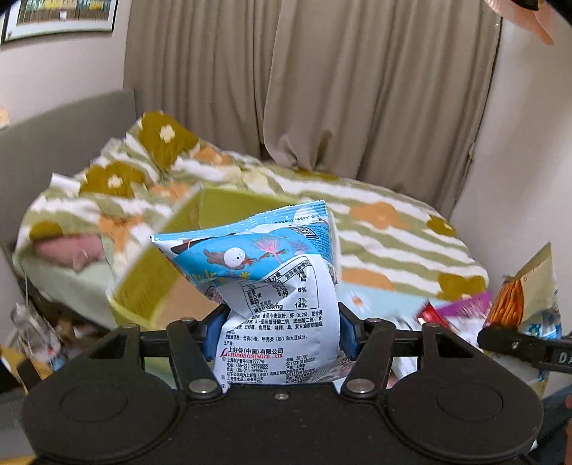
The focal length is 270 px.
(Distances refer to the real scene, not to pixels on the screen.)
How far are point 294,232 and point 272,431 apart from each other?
0.302 feet

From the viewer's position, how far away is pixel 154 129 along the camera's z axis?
1054mm

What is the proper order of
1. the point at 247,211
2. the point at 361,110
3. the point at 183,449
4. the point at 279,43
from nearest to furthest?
the point at 183,449 → the point at 247,211 → the point at 279,43 → the point at 361,110

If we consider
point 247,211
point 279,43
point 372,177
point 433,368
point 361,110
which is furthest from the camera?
point 372,177

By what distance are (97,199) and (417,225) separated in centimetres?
131.4

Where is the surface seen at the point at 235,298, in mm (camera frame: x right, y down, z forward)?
(-21, 22, 119)

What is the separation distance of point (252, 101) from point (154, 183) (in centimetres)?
70.7

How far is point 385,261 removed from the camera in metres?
0.909

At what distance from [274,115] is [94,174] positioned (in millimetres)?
923

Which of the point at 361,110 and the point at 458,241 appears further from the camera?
the point at 361,110

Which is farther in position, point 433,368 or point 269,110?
point 269,110

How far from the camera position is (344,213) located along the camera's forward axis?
3.633 feet

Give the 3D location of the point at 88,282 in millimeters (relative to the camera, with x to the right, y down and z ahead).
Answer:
(-594, 102, 655)

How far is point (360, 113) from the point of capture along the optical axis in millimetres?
1269

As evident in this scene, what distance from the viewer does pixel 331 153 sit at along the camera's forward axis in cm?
139.5

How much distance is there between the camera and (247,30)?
1052mm

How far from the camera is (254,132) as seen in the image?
1.435 m

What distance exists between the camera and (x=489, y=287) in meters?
0.989

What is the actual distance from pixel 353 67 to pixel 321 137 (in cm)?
43.7

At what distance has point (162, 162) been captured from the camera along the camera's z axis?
110.0cm

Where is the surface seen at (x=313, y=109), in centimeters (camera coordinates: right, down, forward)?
(16.7, -73.8, 126.7)

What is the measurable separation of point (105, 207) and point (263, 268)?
86.1 centimetres
